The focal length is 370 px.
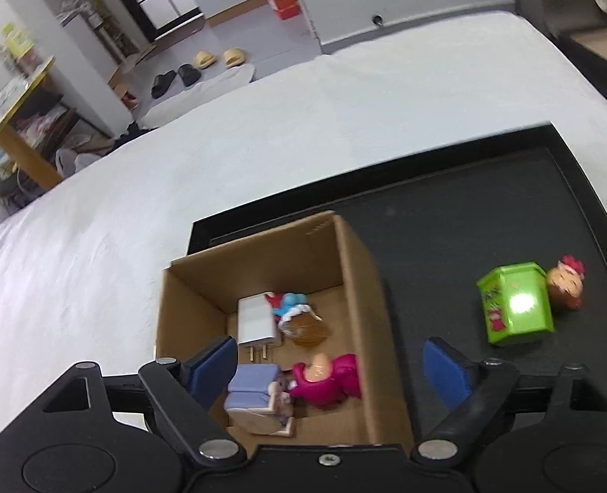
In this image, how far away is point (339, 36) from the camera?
55.34 inches

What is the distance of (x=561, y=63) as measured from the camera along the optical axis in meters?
0.38

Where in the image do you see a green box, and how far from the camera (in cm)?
(516,310), 22.1 cm

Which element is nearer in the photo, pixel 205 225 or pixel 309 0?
pixel 205 225

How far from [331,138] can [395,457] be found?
0.44 meters

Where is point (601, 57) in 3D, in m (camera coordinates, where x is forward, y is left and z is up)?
(0.339, -0.403, 0.268)

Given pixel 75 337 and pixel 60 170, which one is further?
pixel 60 170

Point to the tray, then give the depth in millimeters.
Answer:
(468, 203), 325 millimeters

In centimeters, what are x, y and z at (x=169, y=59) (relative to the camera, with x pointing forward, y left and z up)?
(222.7, 93.8, 128.6)

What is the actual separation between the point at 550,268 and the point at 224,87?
5.349 ft

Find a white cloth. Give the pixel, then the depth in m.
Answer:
[269, 148], 0.497 m

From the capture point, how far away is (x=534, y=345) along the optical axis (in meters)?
0.24

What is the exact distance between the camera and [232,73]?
5.391ft

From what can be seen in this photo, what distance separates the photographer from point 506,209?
306 millimetres

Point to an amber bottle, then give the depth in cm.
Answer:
[299,318], 28.6 cm

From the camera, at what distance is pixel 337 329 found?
301mm

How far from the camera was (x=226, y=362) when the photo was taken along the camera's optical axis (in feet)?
0.39

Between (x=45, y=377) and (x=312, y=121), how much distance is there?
552 mm

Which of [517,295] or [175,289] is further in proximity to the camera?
[175,289]

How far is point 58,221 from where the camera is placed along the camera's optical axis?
0.68m

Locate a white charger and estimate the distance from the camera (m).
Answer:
[256,320], 0.313 m

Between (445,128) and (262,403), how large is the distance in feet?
1.13
